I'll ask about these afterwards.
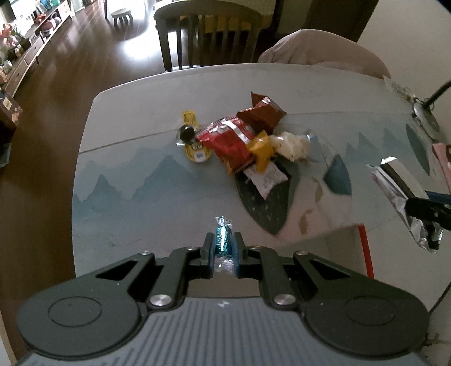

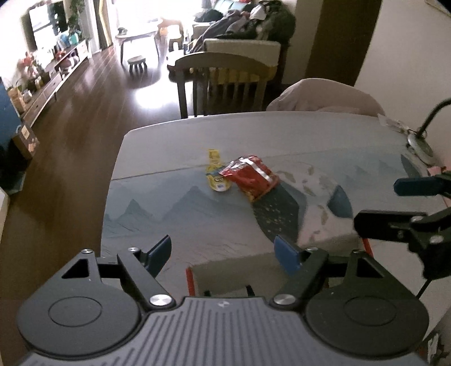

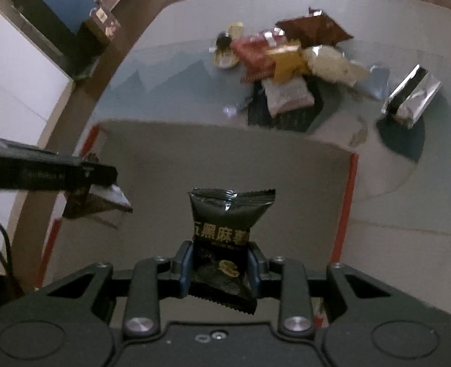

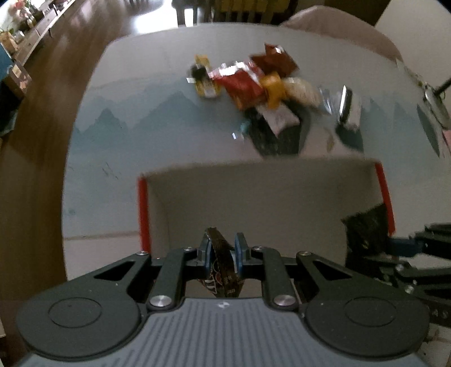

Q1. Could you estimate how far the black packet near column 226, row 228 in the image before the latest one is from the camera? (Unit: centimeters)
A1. It's about 13.4 cm away.

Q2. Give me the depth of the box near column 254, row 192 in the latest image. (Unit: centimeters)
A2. I'd say 27.5 cm.

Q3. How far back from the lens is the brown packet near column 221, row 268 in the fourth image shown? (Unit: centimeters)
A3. Somewhere near 12.6 cm.

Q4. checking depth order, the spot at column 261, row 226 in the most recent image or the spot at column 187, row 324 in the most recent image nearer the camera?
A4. The spot at column 187, row 324 in the most recent image is nearer the lens.

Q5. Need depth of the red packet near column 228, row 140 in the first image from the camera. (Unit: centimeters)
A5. About 35.6 cm from the camera.

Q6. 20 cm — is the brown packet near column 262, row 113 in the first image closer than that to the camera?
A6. no

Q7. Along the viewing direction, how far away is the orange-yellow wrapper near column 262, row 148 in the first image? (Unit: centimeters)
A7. The depth is 33.5 cm.

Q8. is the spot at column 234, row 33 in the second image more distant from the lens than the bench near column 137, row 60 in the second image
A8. no

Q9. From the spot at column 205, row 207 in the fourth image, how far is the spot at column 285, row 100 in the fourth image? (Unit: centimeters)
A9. The distance is about 24.0 cm.

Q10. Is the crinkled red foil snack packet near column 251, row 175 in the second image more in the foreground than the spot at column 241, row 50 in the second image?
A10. yes

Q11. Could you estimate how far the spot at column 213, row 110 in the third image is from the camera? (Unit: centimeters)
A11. The depth is 37.1 cm.

